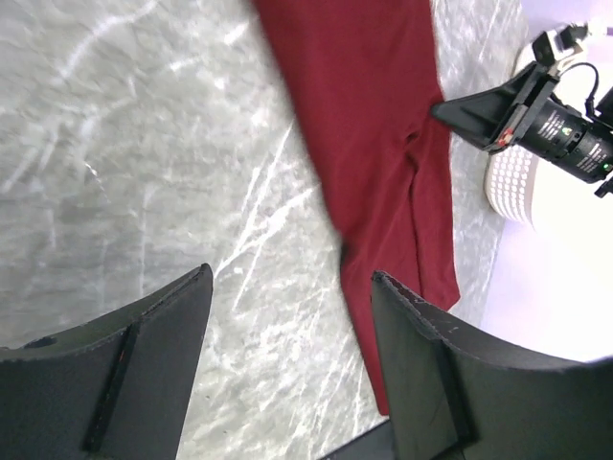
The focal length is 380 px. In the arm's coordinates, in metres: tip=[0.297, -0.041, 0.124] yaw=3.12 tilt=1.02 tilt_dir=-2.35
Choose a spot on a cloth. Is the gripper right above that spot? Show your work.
Cloth: at (356, 59)
Where the gripper would land: (153, 233)
Error right in the picture ≈ 0.185 m
Error up in the picture ≈ 0.128 m
Picture right, in the arm's axes = (cos(yaw), sin(yaw)) = (cos(3.12), sin(3.12)) = (-1.000, 0.022)
Picture up, in the arm's axes = (-sin(yaw), cos(yaw)) = (-0.022, -1.000)
Move = error right * picture right + error up * picture up = 0.185 * (-1.000, 0.022) + 0.128 * (-0.022, -1.000) = (-0.188, -0.124) m
Goal = tip + move = (0.297, -0.041) + (-0.188, -0.124) = (0.109, -0.165) m
Distance to move = sqrt((-0.188)^2 + (-0.124)^2) = 0.225 m
Lined up (within 0.02 m)? 0.225 >= 0.02, so no
